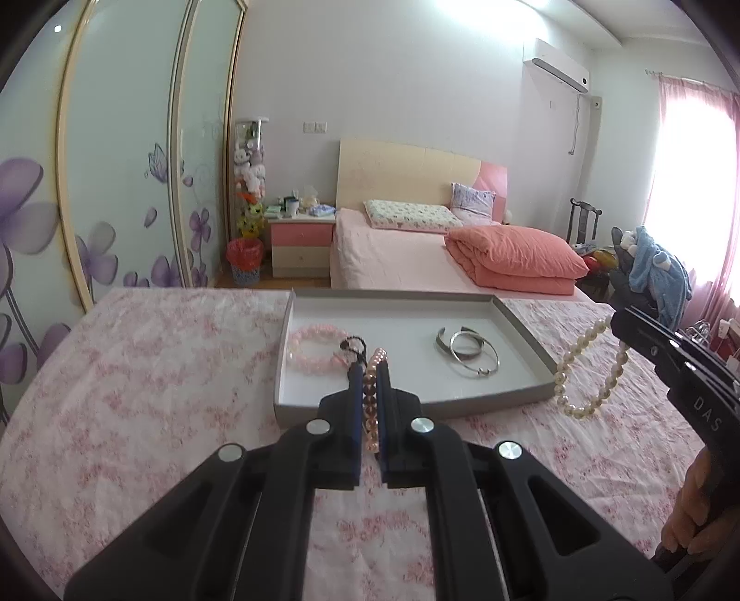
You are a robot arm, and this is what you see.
Find the distance between the tray near (523, 331) and the camera. (in millimetres)
=> approx. 368 mm
Of the spot at pixel (164, 460) and the spot at pixel (388, 220), is the latter farther from the camera?
=> yes
Which one is closer to the lens, the spot at pixel (211, 340) or the spot at pixel (187, 402), in this image?
=> the spot at pixel (187, 402)
What's farther from the viewpoint: the spot at pixel (139, 304) or the spot at pixel (465, 156)?
=> the spot at pixel (465, 156)
What's the camera depth reading for the spot at pixel (217, 341) in millimetres?
=> approx. 323 mm
Using depth, how far is the tray near (523, 331) from the spot at pixel (211, 340) in millimetres?
=> approx. 428 mm
